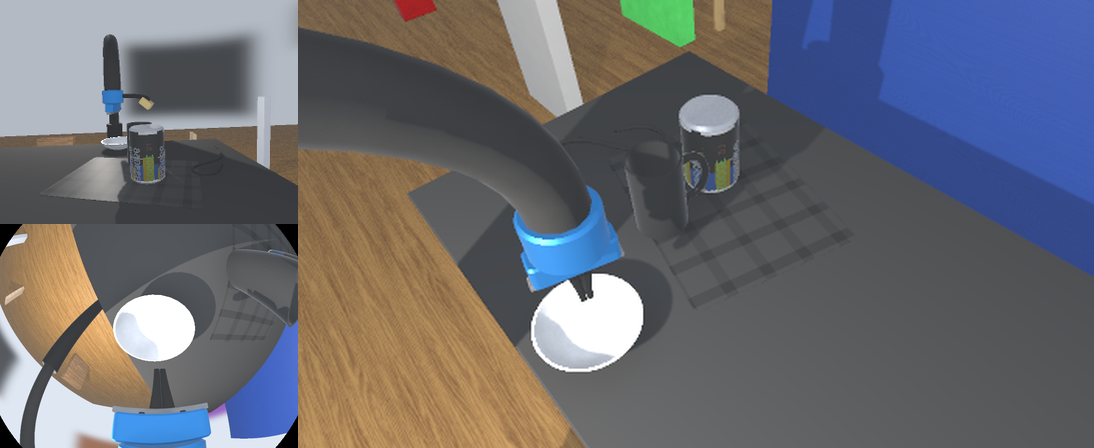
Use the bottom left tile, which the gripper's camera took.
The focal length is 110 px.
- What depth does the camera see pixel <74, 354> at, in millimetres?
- Roughly 1403mm.
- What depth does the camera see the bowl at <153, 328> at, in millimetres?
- Roughly 166mm.
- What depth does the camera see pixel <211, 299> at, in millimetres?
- Roughly 132mm.
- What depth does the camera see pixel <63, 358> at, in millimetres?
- Roughly 355mm.
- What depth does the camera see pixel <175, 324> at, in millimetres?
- Roughly 159mm.
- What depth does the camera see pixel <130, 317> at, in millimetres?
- Roughly 150mm.
